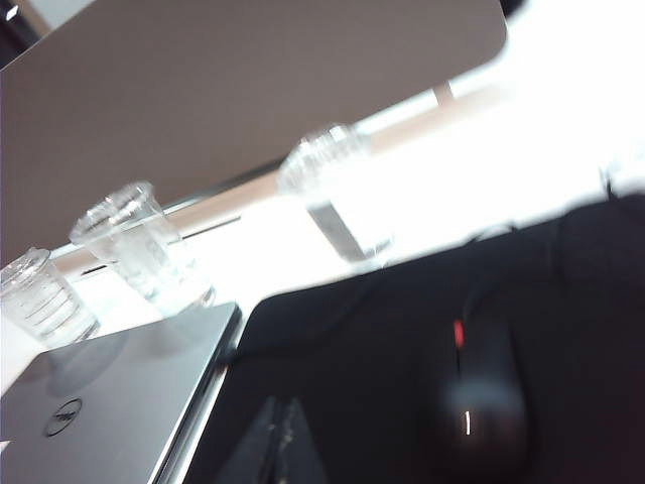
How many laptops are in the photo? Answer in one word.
One
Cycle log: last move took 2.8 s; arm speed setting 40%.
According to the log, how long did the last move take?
The last move took 2.8 s.
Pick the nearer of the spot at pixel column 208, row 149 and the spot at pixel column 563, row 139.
spot at pixel column 563, row 139
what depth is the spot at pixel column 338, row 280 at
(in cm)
44.1
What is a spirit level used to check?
A spirit level is used to check whether a surface is perfectly horizontal or vertical.
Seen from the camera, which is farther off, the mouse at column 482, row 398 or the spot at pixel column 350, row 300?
spot at pixel column 350, row 300
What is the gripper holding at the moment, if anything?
Nothing
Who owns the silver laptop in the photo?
Can't tell from the photo
